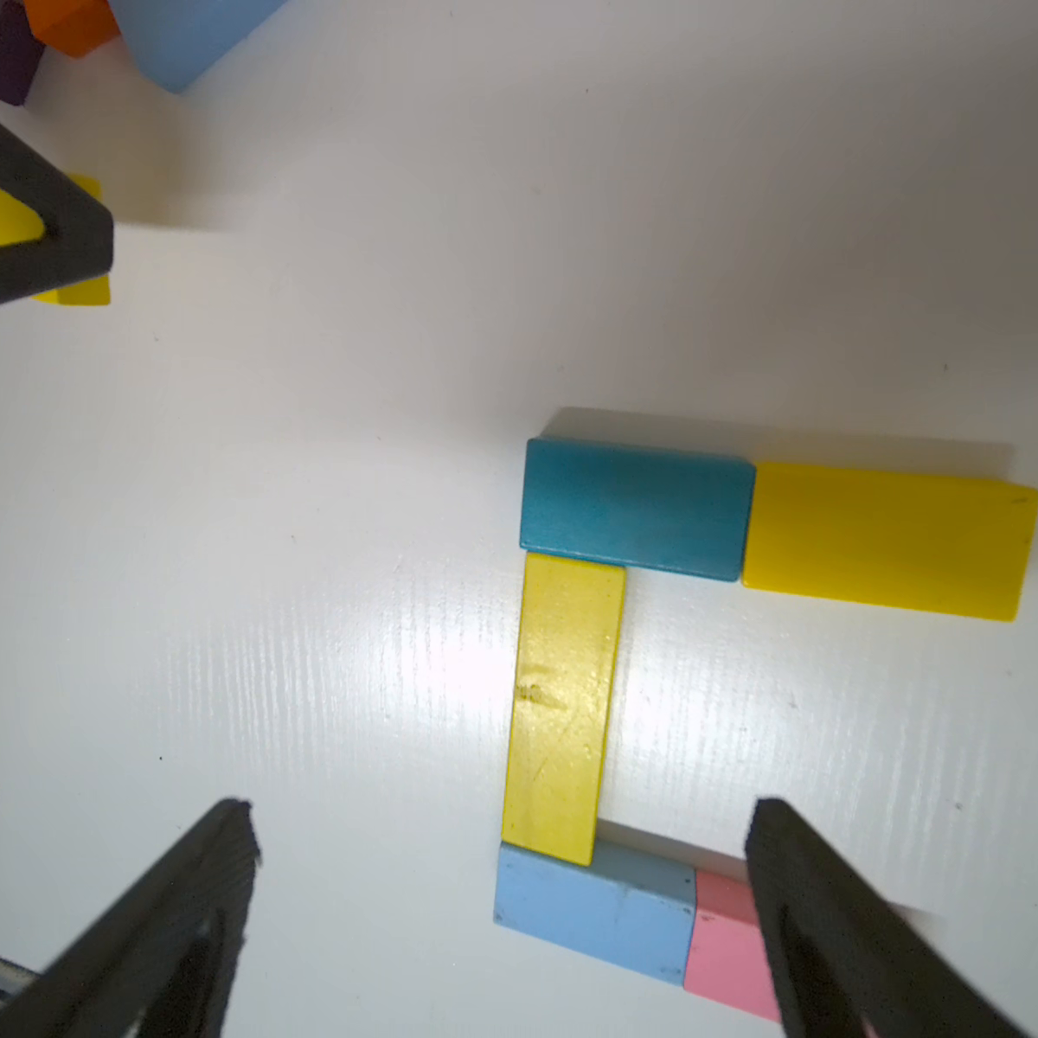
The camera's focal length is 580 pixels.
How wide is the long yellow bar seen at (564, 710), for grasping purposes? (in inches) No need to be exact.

1 inch

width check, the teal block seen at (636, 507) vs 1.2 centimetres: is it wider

Yes

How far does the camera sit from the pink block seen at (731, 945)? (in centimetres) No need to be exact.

17 centimetres

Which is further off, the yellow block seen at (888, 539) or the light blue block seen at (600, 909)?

The light blue block

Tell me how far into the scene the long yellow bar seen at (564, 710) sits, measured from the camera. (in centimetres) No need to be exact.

17 centimetres

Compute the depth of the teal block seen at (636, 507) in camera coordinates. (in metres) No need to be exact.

0.15 metres

